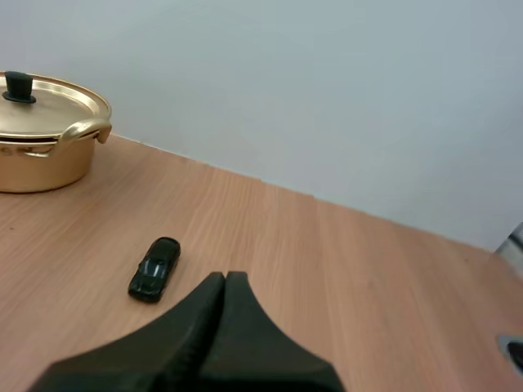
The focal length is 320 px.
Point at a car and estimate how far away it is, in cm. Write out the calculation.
Pixel: (154, 269)
Endpoints: (140, 262), (170, 276)
Apparent size = sqrt((170 - 140)^2 + (276 - 262)^2) = 33 px
True size ≈ 2.8 cm
Distance = focal length * true size / apparent size = 320 * 2.8 / 33 = 27.2 cm
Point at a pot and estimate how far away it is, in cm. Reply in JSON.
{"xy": [42, 135], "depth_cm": 28.8}
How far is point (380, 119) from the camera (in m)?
0.437
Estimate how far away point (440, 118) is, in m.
0.430
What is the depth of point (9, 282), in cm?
24.0
